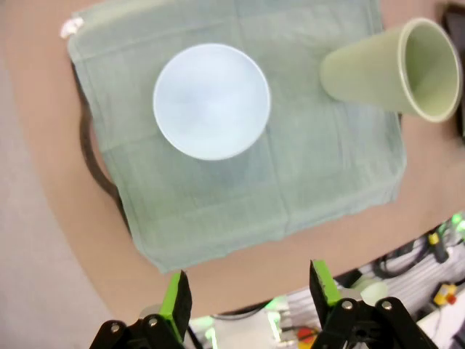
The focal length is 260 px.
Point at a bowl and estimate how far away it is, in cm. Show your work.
Location: (220, 89)
Edges: (211, 43), (211, 160)
Size in pixels = 160 − 43 = 117 px
Real size ≈ 12.3 cm
Depth = focal length × real size / size in pixels = 260 × 12.3 / 117 = 27.3 cm
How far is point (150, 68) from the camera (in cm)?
26.0
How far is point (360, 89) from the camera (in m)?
0.226
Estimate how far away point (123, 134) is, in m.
0.276
